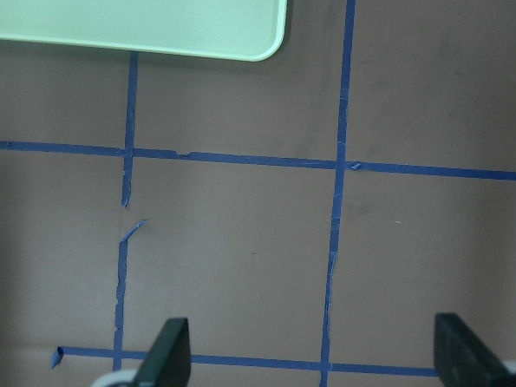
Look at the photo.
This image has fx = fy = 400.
<question>The rectangular mint-green tray at (140, 6): how far in front of the fingers, along the direction the hand points? No need to be exact.</question>
<answer>about 31 centimetres</answer>
<question>how much sideways and how much vertical for the gripper to target the rectangular mint-green tray at (140, 6)
No need to be exact.</question>
<answer>left 17 centimetres; up 22 centimetres</answer>
